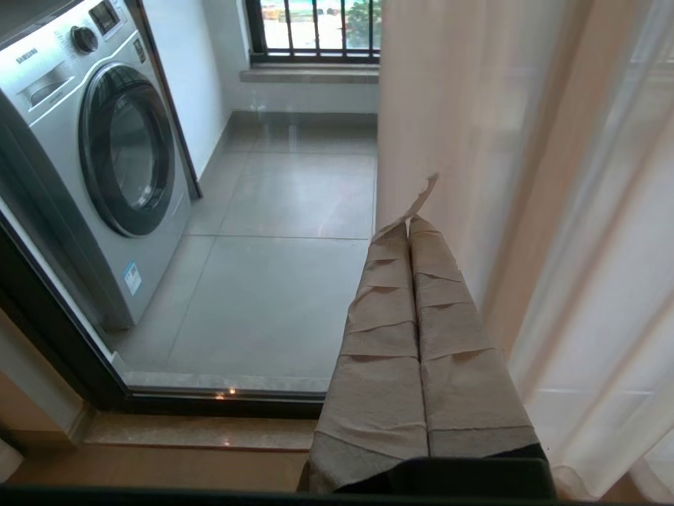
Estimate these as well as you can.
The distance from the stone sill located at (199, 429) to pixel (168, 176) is 0.747m.
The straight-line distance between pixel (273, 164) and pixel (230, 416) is 1.018m.
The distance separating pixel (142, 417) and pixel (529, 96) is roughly 1.184m.
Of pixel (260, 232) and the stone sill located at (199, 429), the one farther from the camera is pixel (260, 232).
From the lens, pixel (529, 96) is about 0.394m away.
